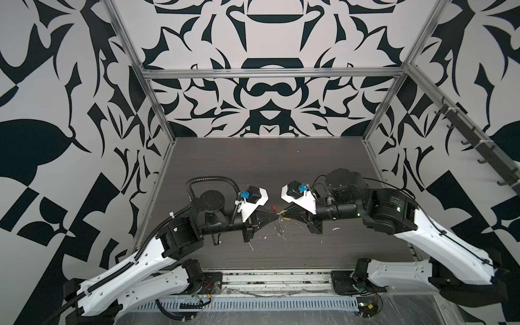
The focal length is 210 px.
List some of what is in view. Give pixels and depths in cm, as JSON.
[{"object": "white slotted cable duct", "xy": [350, 302], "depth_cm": 71.4}]
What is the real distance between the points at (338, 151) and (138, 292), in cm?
109.1
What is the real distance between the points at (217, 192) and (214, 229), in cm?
9.8
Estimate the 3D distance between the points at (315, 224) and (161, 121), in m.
1.027
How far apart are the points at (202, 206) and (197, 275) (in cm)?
35.7
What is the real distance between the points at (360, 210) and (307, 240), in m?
0.498
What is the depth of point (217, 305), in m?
0.712
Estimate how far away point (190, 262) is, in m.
0.671
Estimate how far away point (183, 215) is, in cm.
50.4
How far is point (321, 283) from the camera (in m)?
0.764
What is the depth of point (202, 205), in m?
0.441
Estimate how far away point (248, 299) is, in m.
0.720
